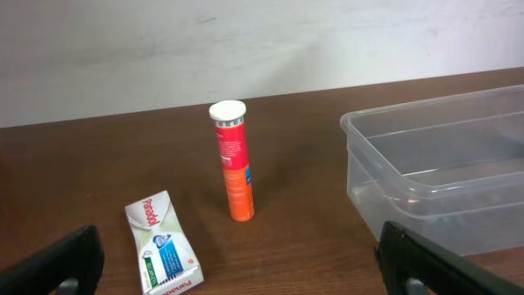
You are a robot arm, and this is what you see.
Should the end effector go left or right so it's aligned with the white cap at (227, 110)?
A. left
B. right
A
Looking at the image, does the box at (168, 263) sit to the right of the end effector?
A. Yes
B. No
B
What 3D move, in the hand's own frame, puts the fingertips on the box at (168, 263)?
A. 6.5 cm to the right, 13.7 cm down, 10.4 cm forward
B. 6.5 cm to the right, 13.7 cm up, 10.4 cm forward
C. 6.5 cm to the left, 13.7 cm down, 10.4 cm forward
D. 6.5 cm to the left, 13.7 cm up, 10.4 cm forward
C
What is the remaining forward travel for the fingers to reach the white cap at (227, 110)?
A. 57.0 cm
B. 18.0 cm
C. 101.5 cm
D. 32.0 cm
B
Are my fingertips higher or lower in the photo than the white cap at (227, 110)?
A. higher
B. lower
B
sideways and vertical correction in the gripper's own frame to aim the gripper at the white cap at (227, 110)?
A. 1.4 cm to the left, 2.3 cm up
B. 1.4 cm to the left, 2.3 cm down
B
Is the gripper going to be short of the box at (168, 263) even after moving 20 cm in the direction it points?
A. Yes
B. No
B
